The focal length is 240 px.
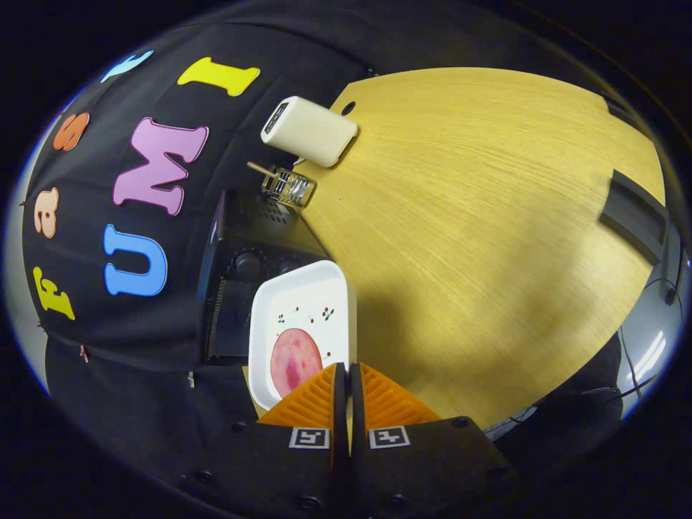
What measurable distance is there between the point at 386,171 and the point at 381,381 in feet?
1.119

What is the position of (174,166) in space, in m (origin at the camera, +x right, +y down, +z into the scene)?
(-0.604, -0.383, 0.608)

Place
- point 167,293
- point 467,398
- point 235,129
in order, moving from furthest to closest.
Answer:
point 167,293 > point 235,129 > point 467,398

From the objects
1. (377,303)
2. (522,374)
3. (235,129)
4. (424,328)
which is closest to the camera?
(522,374)

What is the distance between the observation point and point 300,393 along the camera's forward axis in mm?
101

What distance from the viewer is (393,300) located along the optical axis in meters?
0.282

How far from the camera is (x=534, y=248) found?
0.161 metres

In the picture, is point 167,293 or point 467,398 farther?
point 167,293

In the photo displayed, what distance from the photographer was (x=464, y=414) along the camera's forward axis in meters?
0.159

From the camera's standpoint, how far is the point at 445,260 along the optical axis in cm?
23.7

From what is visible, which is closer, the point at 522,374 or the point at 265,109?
the point at 522,374

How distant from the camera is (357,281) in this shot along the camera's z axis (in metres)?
0.346

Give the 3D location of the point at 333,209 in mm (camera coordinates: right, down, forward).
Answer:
(-25, -113, 453)

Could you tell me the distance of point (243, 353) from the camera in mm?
437

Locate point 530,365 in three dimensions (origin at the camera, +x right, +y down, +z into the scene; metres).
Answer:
(0.155, 0.100, 0.133)

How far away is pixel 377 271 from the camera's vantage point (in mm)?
319

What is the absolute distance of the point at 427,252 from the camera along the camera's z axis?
0.852 ft

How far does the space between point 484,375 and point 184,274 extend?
1.026m

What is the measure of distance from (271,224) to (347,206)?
0.457ft

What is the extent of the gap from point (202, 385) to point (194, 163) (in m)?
1.102

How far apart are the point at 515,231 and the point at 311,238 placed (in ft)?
1.039

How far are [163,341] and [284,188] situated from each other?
101.7cm

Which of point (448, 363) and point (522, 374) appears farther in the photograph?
point (448, 363)
